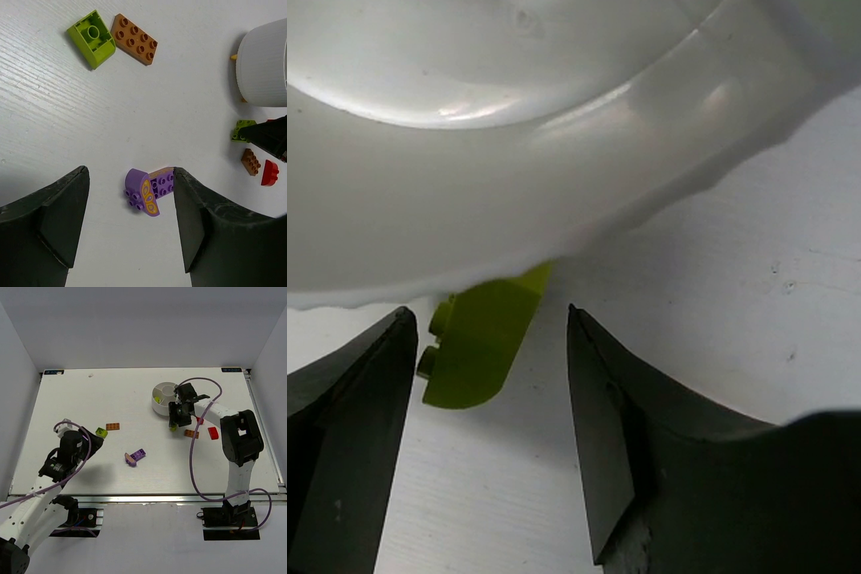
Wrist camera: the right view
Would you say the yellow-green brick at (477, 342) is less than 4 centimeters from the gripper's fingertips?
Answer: yep
